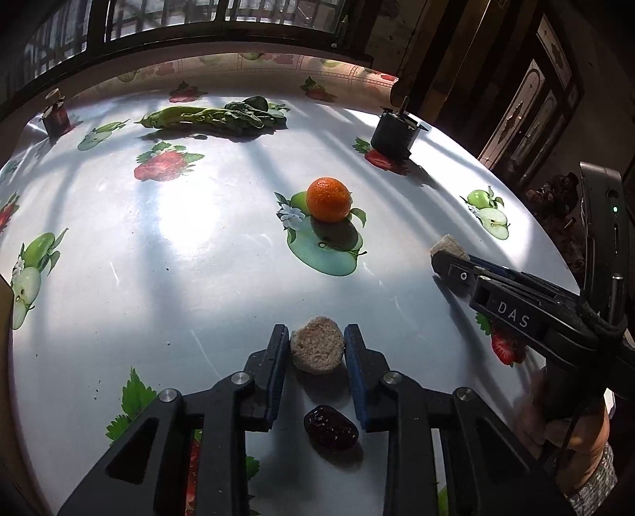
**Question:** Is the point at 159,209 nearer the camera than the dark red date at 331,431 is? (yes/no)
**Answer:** No.

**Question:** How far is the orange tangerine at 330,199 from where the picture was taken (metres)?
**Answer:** 0.170 m.

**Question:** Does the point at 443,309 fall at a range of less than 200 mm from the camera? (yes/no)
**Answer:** Yes.

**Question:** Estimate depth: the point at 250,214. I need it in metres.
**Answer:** 0.175 m.

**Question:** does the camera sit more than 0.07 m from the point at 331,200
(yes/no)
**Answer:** Yes.

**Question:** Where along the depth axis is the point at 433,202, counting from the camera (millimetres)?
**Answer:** 258 mm.

